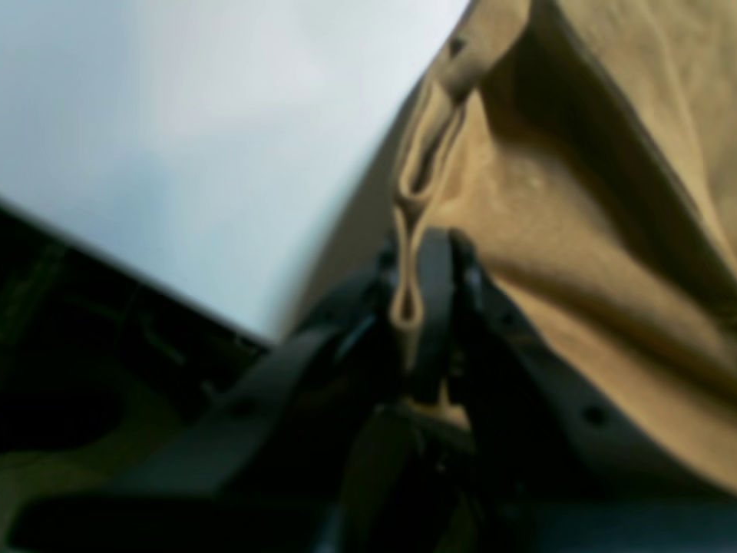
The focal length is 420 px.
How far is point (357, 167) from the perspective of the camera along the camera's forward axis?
0.485ft

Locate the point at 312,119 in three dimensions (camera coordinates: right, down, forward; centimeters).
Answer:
(-1.9, -5.4, 14.8)

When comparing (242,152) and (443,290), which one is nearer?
(443,290)

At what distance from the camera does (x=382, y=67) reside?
5.88 inches

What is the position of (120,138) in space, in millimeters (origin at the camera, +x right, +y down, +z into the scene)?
(-79, -44, 144)

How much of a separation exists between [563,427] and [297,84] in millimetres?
137

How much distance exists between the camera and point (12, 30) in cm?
14.3

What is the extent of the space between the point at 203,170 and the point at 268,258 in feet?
0.116

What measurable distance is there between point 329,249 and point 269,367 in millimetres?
76

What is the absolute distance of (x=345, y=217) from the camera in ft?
0.483

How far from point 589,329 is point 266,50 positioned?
0.509ft

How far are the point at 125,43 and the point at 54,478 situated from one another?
87.6 centimetres

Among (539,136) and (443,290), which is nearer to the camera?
(443,290)

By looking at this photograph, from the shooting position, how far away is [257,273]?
14.5cm

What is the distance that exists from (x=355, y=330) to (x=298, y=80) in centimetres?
10.4

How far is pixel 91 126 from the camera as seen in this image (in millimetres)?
143

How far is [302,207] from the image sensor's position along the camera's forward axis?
0.147m

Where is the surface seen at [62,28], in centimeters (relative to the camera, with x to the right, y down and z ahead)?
(-9.7, -7.9, 14.4)

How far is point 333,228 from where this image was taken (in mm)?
147

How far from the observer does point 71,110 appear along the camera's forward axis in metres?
0.143
